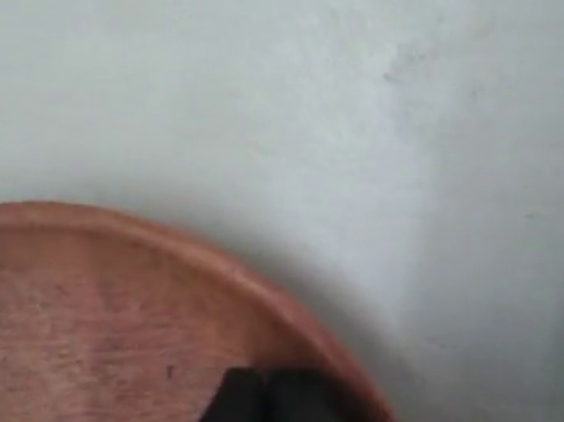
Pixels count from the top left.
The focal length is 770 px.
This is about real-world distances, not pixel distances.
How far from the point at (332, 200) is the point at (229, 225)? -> 1.9 centimeters.
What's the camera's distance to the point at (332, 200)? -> 13.3 centimeters.
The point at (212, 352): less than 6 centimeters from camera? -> No.
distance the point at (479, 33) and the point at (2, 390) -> 10.4 centimeters.
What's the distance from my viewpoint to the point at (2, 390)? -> 13.8 centimeters.
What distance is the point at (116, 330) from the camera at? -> 13.1 centimeters.
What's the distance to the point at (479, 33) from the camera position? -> 12.8 centimeters.
